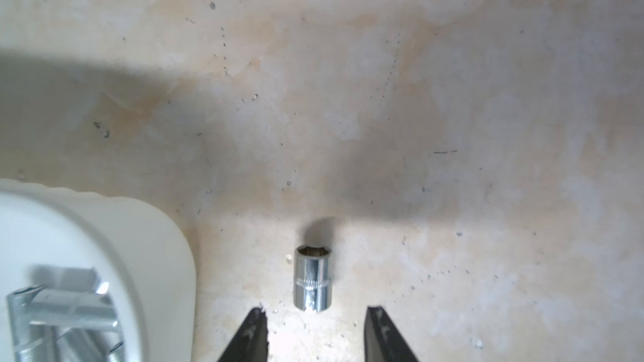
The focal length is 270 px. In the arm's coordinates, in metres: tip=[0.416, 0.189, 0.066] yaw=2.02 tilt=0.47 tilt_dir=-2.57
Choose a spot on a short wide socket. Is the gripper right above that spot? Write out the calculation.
Short wide socket: at (311, 258)
Spot straight below the gripper: (312, 282)
Offset right in the image: about -0.001 m
Offset up in the image: about 0.010 m
Image right, in the arm's axes = (cos(yaw), sin(yaw)) = (cos(2.02), sin(2.02)) = (-0.434, 0.901)
Image up, in the arm's axes = (-sin(yaw), cos(yaw)) = (-0.901, -0.434)
Move = offset right * image right + offset up * image up = -0.001 * (-0.434, 0.901) + 0.010 * (-0.901, -0.434) = (-0.009, -0.005) m
New position = tip + move = (0.416, 0.189) + (-0.009, -0.005) = (0.407, 0.184) m
Length of the move = sqrt((-0.009)^2 + (-0.005)^2) = 0.010 m
Lined up (within 0.02 m)? 0.010 < 0.02, so yes
